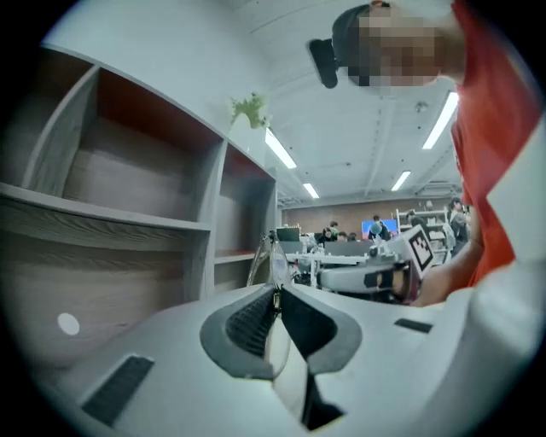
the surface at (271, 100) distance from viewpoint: 5 ft.
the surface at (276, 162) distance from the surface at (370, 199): 12 ft.
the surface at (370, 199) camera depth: 13 ft.
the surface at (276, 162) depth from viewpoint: 10 ft.
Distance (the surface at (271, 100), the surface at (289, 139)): 3 ft.
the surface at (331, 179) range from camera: 12 ft.
